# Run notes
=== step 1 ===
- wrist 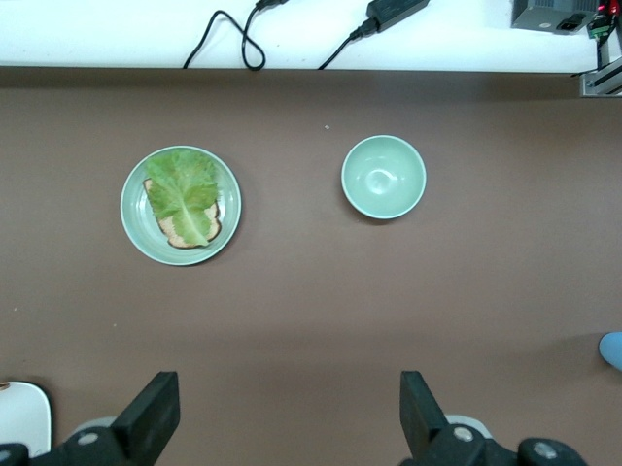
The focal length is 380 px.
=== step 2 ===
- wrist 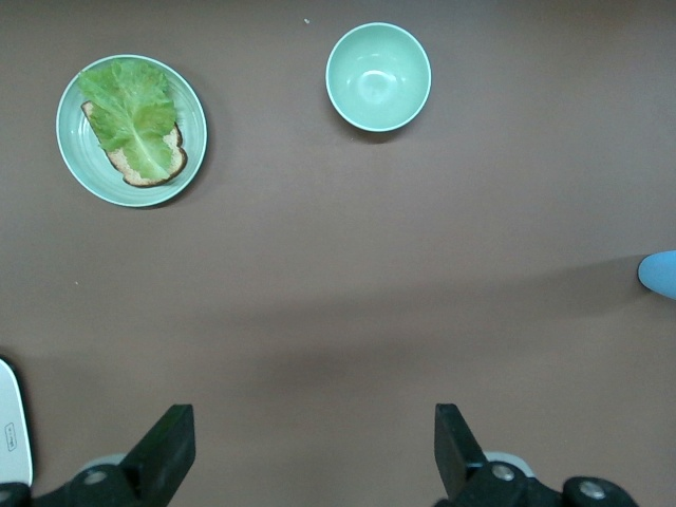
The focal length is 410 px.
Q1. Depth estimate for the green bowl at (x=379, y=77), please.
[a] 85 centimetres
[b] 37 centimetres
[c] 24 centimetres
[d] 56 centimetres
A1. [d]

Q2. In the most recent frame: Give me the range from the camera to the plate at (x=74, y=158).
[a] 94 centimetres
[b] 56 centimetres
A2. [b]

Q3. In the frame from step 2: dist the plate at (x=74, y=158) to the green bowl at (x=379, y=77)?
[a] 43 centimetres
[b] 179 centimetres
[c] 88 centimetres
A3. [a]

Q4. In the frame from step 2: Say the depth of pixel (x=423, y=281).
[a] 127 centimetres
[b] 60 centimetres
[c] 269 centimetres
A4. [b]

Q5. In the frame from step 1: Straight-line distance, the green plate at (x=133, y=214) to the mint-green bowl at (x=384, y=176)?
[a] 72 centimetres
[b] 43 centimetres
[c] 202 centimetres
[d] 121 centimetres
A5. [b]

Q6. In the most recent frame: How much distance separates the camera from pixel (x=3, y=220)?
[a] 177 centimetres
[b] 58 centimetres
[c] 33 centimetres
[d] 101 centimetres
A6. [b]

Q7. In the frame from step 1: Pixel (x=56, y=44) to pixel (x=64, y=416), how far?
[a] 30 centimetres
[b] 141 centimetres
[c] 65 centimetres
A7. [c]

